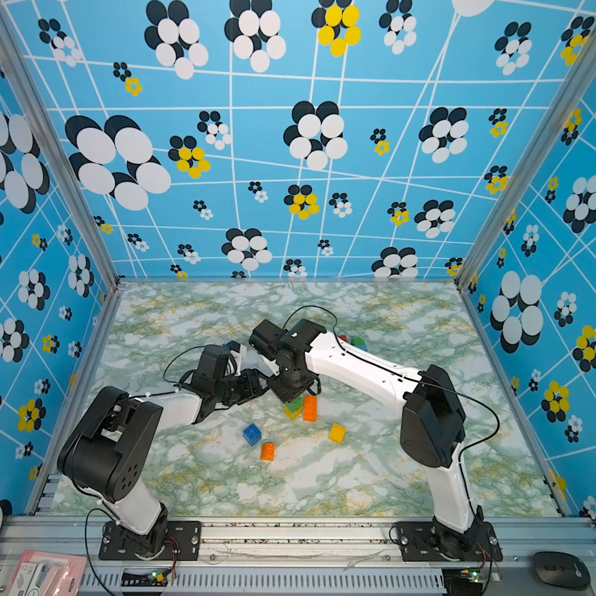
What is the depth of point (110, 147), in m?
0.920
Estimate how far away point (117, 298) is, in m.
1.206
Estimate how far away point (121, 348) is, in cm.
106.2
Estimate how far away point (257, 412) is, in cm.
93.1
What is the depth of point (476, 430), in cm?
89.8
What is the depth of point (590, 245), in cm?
78.5
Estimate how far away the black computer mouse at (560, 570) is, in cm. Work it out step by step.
Actual size: about 9.8 cm
Endpoints: (533, 570), (587, 570)
Size in the image = 587 - 533 = 54 px
Focal length: about 370 px
Depth = focal length * actual size / size in the image = 370 * 9.8 / 54 = 67.1 cm
